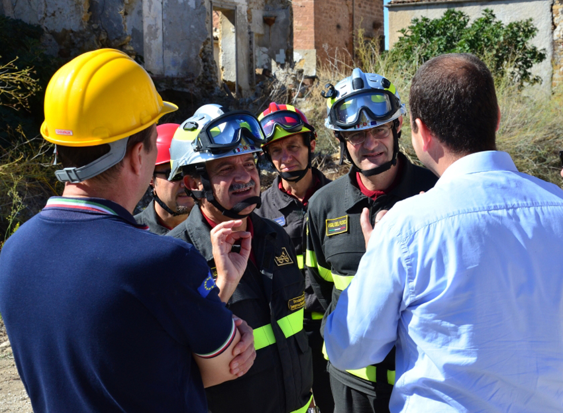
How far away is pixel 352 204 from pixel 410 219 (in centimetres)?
150

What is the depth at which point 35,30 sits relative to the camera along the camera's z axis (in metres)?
10.2

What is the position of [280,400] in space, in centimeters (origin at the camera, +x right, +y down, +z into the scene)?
(0, 96, 245)

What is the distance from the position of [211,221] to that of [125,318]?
4.34 feet

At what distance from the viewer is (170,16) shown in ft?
44.0

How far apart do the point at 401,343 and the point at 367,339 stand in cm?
13

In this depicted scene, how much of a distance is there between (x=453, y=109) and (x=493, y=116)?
15cm

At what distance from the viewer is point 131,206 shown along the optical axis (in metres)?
1.67

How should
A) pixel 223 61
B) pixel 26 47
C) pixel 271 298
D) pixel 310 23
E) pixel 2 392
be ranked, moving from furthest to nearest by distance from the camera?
pixel 310 23 > pixel 223 61 > pixel 26 47 > pixel 2 392 > pixel 271 298

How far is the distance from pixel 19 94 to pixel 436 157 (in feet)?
26.3

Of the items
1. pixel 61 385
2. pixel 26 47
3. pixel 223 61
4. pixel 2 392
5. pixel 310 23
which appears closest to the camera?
pixel 61 385

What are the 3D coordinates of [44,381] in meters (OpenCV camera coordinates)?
(-0.73, 0.54, 1.53)

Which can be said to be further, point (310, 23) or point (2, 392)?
point (310, 23)

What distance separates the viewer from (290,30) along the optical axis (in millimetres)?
17562

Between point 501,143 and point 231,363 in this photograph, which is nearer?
point 231,363

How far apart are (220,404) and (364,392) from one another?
0.90 m

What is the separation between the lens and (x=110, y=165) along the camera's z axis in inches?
62.8

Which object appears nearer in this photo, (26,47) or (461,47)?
(26,47)

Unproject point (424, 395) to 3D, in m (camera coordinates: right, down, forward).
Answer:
(0.48, 0.63, 1.65)

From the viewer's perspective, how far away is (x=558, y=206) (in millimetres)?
1657

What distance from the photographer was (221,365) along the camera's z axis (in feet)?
5.46

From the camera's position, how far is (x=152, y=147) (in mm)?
1763

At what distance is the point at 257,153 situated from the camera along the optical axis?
288 cm
